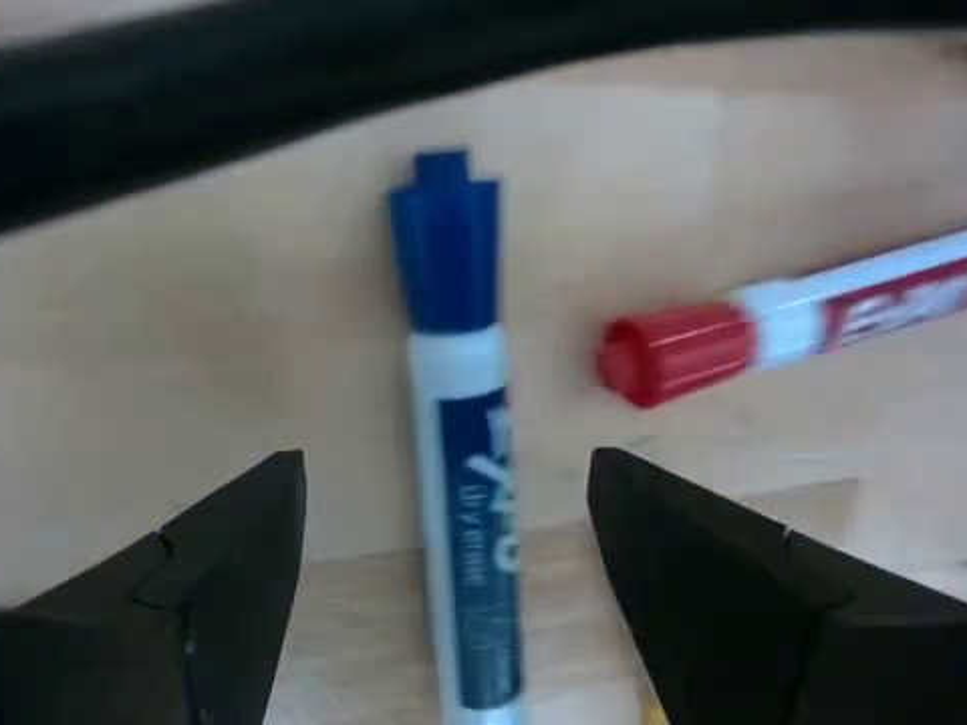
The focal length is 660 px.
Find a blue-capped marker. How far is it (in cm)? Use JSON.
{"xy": [456, 502], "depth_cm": 11.2}
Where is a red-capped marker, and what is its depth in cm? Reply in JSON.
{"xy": [812, 321], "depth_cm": 12.1}
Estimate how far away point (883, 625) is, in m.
0.05
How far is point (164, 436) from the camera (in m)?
0.11
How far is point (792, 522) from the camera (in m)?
0.16
